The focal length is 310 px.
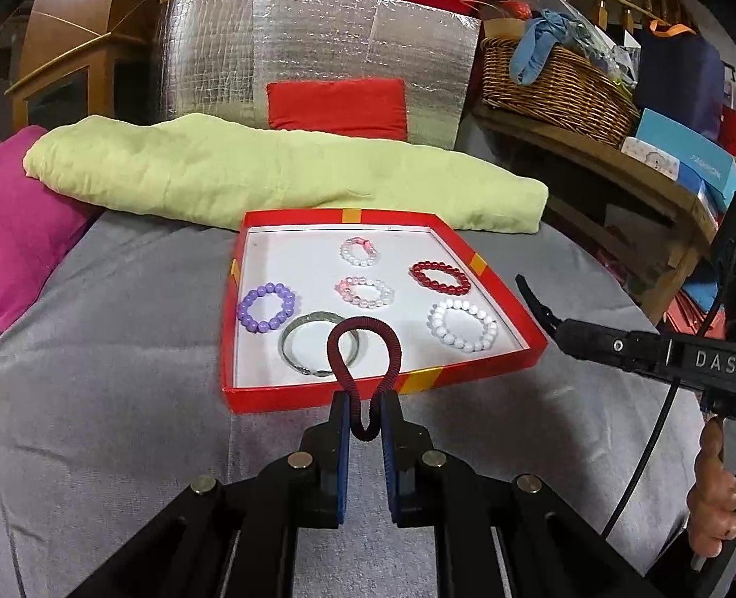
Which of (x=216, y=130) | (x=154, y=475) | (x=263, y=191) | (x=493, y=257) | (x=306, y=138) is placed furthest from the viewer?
(x=306, y=138)

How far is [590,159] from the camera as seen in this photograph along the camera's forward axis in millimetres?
512

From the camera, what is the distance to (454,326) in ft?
0.925

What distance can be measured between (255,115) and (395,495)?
3.350ft

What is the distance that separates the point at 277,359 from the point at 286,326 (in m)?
0.036

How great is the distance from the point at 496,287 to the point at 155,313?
349 millimetres

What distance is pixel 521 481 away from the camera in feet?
0.205

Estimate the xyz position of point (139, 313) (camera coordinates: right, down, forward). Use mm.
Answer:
(-221, 10, 242)

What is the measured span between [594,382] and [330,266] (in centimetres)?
31.2

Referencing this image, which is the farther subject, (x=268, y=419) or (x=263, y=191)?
(x=263, y=191)

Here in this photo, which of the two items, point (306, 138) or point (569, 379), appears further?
point (306, 138)

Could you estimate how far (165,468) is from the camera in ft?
0.470

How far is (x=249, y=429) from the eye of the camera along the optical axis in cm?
18.1

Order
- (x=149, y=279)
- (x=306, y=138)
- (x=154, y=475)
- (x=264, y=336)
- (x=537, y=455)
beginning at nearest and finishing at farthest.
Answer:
(x=154, y=475)
(x=537, y=455)
(x=264, y=336)
(x=149, y=279)
(x=306, y=138)

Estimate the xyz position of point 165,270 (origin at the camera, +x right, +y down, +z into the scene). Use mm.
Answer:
(-230, -37, 299)

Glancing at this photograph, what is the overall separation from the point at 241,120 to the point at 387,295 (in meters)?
0.852

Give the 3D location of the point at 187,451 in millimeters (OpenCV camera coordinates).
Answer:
(-116, 96, 158)

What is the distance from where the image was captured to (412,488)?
0.069 metres

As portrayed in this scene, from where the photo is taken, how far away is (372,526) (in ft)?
0.468

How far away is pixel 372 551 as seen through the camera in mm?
130

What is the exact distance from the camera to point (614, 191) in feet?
2.276

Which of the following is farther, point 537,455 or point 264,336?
point 264,336

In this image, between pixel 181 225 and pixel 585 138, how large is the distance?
0.797 metres
